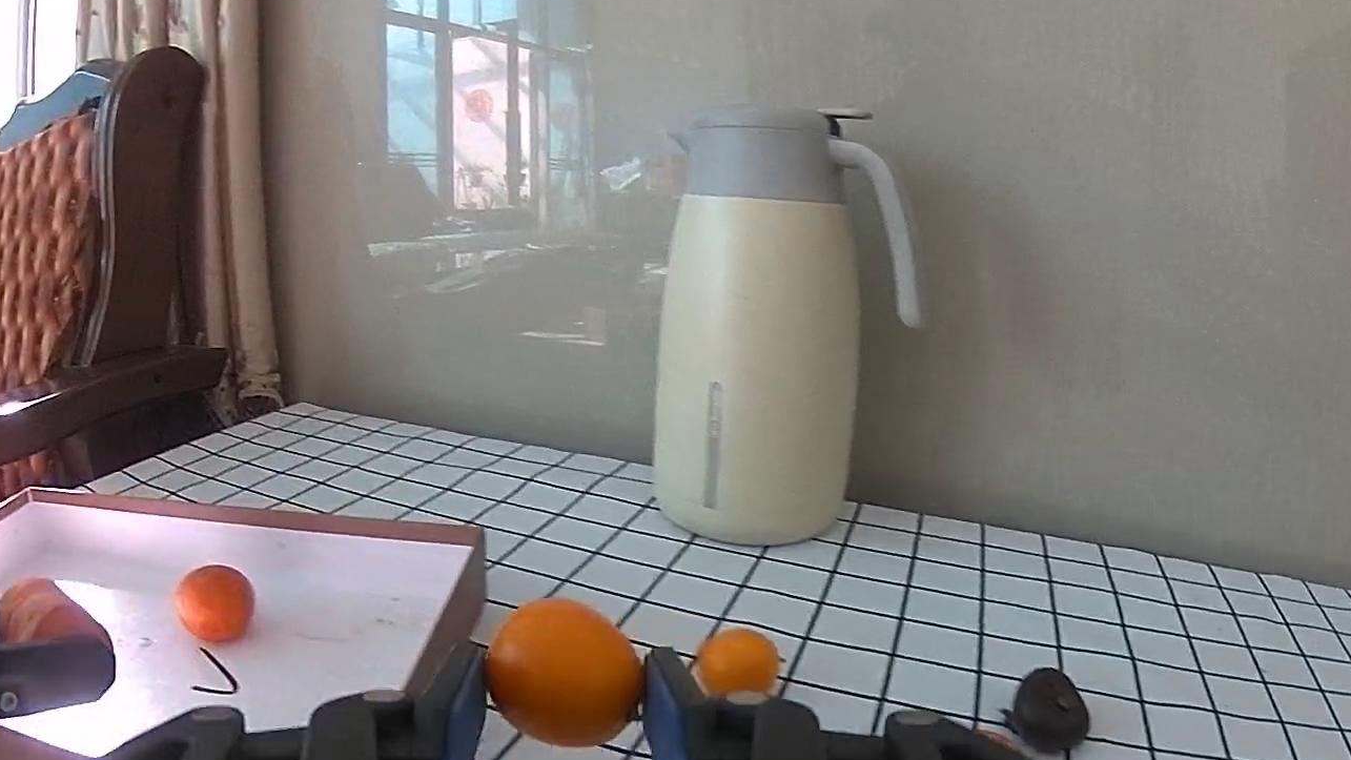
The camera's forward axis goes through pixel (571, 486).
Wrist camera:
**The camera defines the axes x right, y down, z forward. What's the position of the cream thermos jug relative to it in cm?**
(11.3, -5.4, 46.0)

